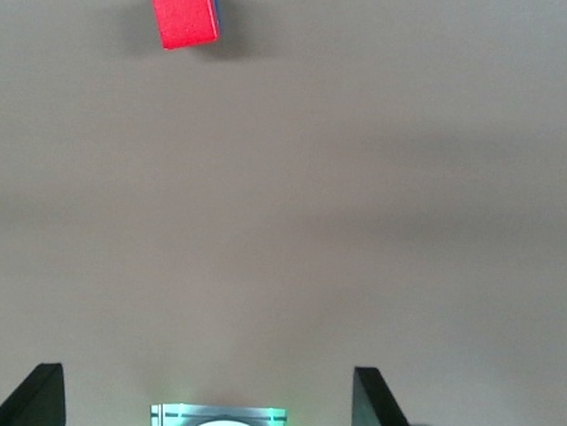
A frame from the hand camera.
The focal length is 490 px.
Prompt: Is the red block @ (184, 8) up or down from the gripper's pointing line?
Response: It's up.

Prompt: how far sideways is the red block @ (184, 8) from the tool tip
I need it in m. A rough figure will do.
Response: From here, 0.04 m left.

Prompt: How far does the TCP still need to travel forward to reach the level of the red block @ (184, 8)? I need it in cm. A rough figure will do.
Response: The red block @ (184, 8) is 29 cm ahead.

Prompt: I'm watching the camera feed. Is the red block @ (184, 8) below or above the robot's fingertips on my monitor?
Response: The red block @ (184, 8) appears above the robot's fingertips in the picture.

